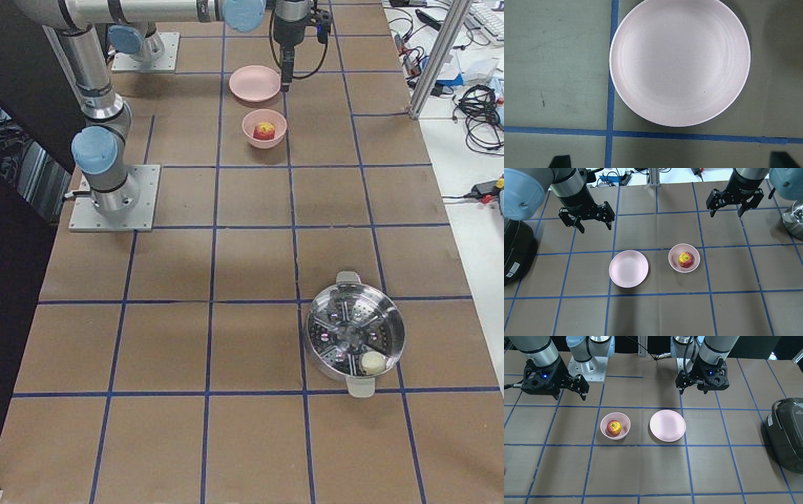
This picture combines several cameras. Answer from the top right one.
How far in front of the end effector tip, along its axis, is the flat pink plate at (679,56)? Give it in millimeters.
317 millimeters more.
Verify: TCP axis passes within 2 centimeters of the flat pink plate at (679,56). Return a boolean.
false
